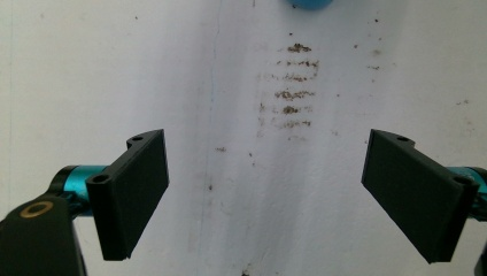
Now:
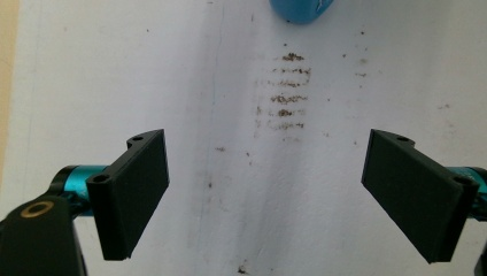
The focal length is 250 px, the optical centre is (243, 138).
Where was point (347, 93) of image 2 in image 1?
[358, 88]
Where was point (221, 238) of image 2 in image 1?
[223, 242]
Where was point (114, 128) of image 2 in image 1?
[104, 127]
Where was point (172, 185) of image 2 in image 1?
[172, 187]
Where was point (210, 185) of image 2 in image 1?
[211, 188]
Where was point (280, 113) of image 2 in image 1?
[286, 110]
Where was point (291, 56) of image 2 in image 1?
[297, 47]
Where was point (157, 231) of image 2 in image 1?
[156, 236]
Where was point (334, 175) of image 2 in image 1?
[343, 176]
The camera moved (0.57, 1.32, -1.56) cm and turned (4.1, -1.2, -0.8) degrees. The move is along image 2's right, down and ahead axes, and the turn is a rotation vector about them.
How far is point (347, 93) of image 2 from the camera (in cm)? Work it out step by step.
Same point in image 1: (358, 88)
Lens distortion: small
Corrected for the turn = (358, 88) rotated by (-4.1, 1.2, 0.8) degrees = (364, 108)
Shift in x = 364 - 347 = 17 px
Pixels from centre = 364 - 243 = 121 px
Depth = (focal length * move right - pixels from centre * move ahead) / shift = (250 * 0.57 - 121 * (-1.56)) / 17 = (142.5 - (-188.76)) / 17 = 331.26 / 17 = 19.5 cm
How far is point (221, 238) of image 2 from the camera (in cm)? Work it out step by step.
Same point in image 1: (223, 242)
Lens distortion: small
Corrected for the turn = (223, 242) rotated by (-4.1, 1.2, 0.8) degrees = (226, 263)
Shift in y = 263 - 238 = 25 px
Pixels from centre = 263 - 138 = 125 px
Depth = (focal length * move down - pixels from centre * move ahead) / shift = (250 * 1.32 - 125 * (-1.56)) / 25 = (330 - (-195)) / 25 = 525 / 25 = 21.0 cm
